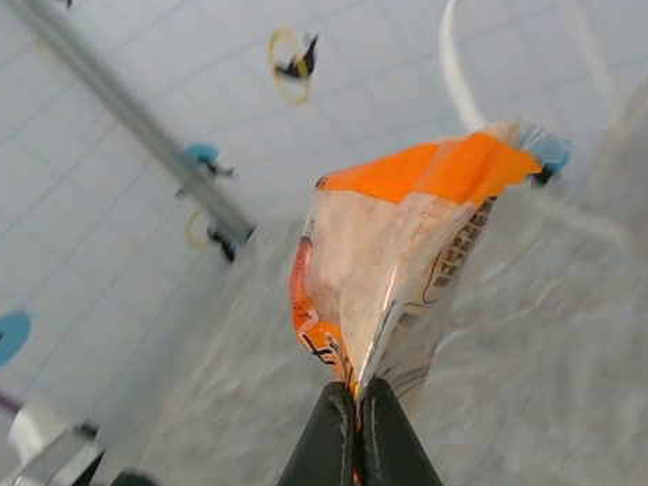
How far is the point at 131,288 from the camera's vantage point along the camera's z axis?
0.891 meters

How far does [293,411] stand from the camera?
2.021 feet

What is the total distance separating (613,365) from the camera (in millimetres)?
432

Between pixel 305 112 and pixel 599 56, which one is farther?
pixel 305 112

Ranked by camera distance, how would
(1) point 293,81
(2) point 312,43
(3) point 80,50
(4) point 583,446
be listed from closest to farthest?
(4) point 583,446 < (2) point 312,43 < (1) point 293,81 < (3) point 80,50

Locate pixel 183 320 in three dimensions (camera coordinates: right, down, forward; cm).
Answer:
(-23.9, 13.1, 95.4)

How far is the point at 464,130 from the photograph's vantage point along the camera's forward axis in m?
0.641

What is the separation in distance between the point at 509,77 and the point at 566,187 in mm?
140

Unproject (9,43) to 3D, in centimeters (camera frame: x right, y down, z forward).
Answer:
(-45.0, -28.5, 77.6)

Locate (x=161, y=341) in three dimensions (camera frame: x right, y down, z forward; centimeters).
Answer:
(-26.7, 16.1, 92.0)

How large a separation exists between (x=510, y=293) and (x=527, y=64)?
0.234 meters

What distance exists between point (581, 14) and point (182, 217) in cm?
70.4

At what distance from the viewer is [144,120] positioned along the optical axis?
891 millimetres

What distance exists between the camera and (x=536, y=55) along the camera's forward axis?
0.527 meters

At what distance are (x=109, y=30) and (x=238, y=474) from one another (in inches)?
24.42

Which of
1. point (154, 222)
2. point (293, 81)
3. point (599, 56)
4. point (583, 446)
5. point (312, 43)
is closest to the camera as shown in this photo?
point (583, 446)

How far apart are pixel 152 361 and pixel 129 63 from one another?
47.1cm

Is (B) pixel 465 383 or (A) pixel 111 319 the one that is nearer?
(B) pixel 465 383

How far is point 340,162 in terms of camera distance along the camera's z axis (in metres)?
0.786

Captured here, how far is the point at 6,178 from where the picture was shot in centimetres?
76.7

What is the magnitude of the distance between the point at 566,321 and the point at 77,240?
0.687m

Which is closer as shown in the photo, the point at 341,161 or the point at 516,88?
the point at 516,88

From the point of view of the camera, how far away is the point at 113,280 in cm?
87.1
